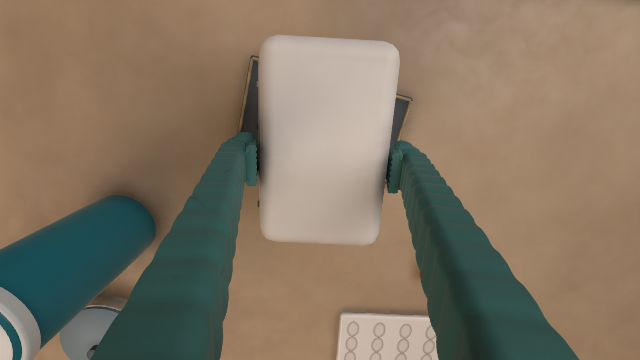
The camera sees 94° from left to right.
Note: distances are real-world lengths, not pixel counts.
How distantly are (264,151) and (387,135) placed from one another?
109 mm

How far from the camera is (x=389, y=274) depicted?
1.593ft

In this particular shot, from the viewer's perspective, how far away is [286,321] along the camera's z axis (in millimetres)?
512

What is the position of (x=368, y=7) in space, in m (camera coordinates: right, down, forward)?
(0.060, -0.214, 0.373)

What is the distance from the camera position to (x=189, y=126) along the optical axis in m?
0.41

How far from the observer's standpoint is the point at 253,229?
46.2cm

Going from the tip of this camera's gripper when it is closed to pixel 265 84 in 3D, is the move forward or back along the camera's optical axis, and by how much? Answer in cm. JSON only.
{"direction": "back", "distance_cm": 5.4}

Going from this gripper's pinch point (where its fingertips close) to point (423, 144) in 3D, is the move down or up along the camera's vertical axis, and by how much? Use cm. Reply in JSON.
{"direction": "up", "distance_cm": 3.1}

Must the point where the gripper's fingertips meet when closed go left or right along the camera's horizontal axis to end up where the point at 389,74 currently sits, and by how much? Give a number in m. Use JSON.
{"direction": "right", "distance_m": 0.054}

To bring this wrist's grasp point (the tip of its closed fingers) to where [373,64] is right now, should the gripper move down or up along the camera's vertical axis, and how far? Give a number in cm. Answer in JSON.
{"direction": "up", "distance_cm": 7.4}

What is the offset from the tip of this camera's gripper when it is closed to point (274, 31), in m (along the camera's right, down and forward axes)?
(-0.061, -0.169, 0.078)

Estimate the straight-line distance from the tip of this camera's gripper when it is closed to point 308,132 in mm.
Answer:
51

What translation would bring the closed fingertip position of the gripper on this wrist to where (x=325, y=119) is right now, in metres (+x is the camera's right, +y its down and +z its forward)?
(0.002, -0.032, -0.048)

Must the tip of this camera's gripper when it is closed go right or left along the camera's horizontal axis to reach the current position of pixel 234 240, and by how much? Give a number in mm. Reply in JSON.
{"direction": "left", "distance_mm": 45}

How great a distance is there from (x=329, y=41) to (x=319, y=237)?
0.17 m

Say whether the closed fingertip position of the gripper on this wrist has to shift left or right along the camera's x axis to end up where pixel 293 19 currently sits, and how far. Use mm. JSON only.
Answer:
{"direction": "left", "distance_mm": 36}

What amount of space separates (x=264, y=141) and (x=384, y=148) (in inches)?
4.16

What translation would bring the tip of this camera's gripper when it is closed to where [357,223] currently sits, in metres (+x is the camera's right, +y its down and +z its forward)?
(0.032, 0.060, -0.019)

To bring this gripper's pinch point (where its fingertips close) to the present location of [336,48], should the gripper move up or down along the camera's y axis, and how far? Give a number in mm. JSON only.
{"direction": "up", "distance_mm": 86}

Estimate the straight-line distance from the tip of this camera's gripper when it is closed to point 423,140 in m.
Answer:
0.19
